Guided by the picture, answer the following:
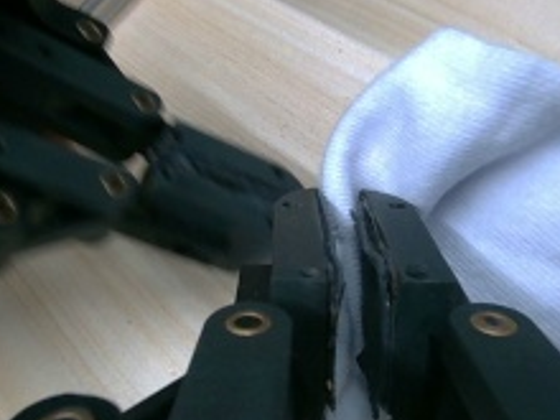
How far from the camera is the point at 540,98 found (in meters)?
0.082

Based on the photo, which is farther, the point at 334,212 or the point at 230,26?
the point at 230,26

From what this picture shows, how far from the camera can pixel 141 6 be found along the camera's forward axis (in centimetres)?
21.0

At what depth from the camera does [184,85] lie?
0.616 feet

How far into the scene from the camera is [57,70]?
12.1cm

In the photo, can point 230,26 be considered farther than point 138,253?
Yes

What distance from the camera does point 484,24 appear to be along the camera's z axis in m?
0.158

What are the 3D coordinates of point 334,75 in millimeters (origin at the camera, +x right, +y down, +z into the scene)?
(17, -41, 169)

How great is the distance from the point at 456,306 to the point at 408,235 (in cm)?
1.3

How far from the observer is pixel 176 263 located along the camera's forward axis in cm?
16.4

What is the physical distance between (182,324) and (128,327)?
0.017m

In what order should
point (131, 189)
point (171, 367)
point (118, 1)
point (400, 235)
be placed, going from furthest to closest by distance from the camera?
1. point (118, 1)
2. point (171, 367)
3. point (131, 189)
4. point (400, 235)

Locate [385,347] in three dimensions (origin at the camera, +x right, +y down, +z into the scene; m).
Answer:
(0.014, 0.018, 0.071)

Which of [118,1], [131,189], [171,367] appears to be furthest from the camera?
[118,1]

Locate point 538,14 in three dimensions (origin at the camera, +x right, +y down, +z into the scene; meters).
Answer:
(0.073, -0.056, 0.153)

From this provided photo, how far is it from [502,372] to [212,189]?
0.261ft

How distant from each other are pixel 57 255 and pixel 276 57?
0.313 ft

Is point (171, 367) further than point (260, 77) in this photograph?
No

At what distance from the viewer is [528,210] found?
85 mm

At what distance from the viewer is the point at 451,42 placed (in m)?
0.088

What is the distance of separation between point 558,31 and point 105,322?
15.3 centimetres

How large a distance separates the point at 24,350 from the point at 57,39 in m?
0.096

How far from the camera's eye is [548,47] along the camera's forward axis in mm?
149
